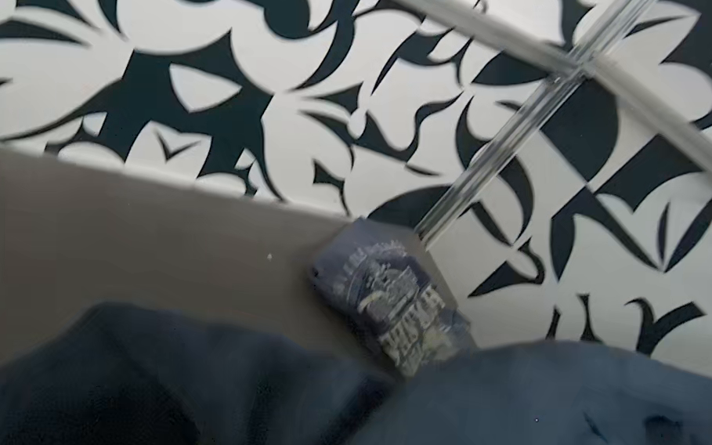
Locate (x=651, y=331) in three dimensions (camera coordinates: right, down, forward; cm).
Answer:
(40.2, 12.9, 89.3)

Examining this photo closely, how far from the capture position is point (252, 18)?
680 millimetres

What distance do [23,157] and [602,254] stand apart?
89.0cm

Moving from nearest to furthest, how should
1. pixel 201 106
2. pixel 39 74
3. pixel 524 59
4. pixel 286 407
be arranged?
pixel 286 407 < pixel 39 74 < pixel 201 106 < pixel 524 59

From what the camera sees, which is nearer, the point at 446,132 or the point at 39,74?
the point at 39,74

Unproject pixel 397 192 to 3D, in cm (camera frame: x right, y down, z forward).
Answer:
(7.4, -6.3, 108.5)

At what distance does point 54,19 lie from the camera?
56.2cm

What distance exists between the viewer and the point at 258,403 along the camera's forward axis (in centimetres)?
8.8

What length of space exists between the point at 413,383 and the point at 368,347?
2.385 ft

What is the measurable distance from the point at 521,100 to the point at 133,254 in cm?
73.6

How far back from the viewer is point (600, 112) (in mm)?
966

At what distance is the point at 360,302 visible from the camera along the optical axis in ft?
2.712

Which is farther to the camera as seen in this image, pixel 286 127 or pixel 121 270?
pixel 286 127

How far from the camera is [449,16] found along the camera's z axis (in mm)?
805

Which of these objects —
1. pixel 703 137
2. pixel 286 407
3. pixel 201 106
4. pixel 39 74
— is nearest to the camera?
pixel 286 407

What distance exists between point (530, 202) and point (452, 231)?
0.554ft

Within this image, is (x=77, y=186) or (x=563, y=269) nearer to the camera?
(x=77, y=186)

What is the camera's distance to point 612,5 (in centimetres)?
93.5

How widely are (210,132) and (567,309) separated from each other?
639mm

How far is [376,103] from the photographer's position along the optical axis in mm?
894

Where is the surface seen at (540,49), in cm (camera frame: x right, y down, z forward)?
(29.8, -27.4, 92.0)

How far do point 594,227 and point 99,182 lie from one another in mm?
781

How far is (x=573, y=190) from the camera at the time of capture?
0.994m
